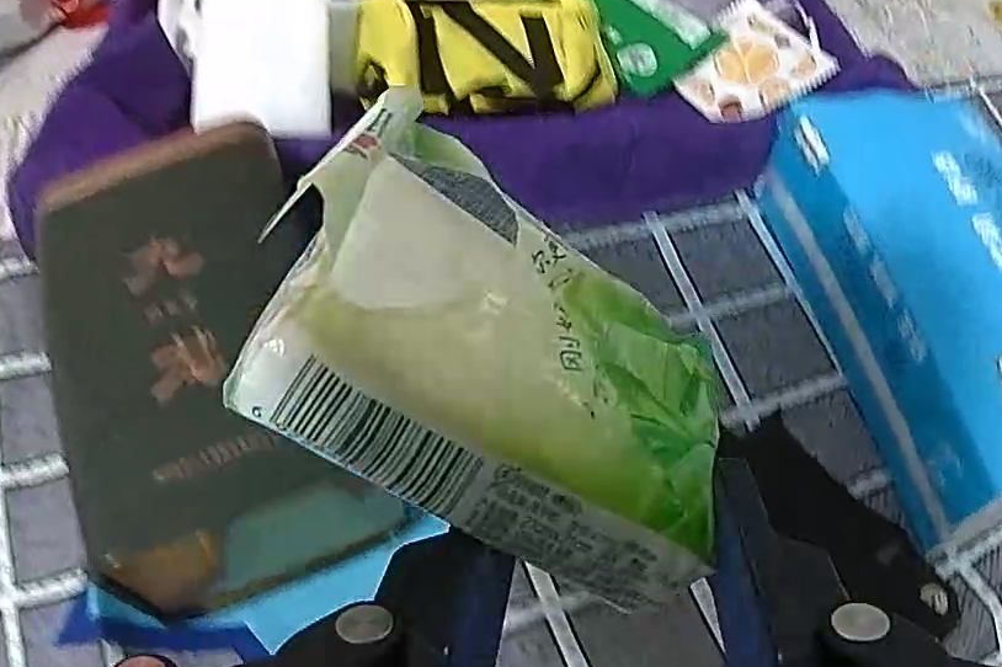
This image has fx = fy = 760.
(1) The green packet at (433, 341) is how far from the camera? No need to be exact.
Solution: About 0.09 m.
